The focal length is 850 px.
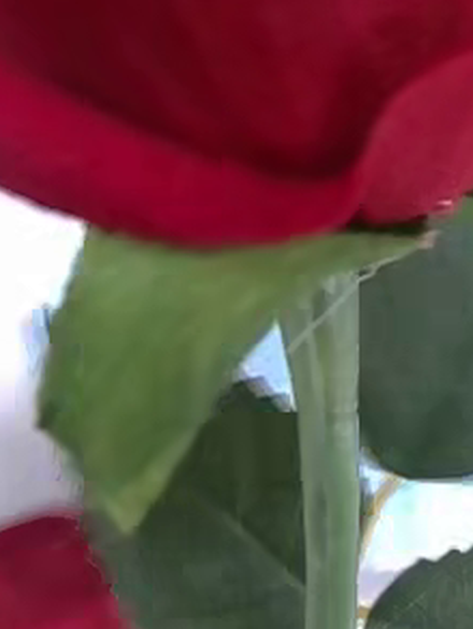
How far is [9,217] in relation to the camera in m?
0.24

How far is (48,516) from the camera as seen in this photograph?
0.748 feet

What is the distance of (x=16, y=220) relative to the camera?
243 millimetres

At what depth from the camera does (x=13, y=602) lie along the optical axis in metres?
0.18

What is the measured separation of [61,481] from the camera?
9.42 inches

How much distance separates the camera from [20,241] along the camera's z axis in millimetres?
243
